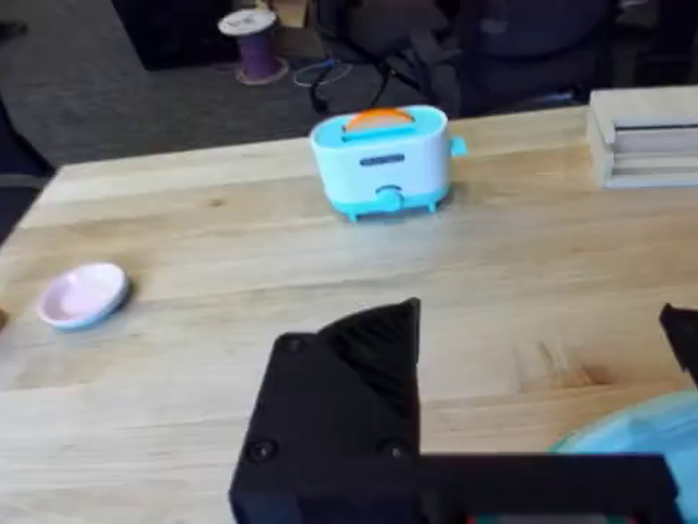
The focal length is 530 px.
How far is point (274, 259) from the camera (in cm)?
54.1
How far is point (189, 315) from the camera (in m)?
0.503
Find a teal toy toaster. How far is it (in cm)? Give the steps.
Location: (384, 147)
Edge pixels: (383, 110), (395, 211)
Size in pixels = sqrt((395 - 383)^2 + (211 - 110)^2) = 102 px
Actual size: about 10.5 cm
Depth = focal length * actual size / size in pixels = 530 * 10.5 / 102 = 54.6 cm
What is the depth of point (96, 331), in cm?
50.5
